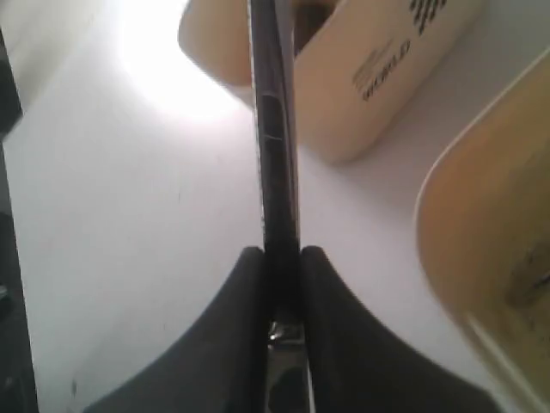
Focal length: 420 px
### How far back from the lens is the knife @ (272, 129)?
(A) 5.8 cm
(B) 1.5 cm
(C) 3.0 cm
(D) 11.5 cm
(D) 11.5 cm

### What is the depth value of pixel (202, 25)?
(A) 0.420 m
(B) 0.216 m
(A) 0.420 m

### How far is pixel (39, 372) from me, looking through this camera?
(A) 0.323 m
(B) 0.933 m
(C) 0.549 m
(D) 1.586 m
(C) 0.549 m

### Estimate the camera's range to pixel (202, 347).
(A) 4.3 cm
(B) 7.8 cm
(B) 7.8 cm

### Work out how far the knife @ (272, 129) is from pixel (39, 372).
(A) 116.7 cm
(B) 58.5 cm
(B) 58.5 cm

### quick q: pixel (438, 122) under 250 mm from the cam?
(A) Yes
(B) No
(B) No

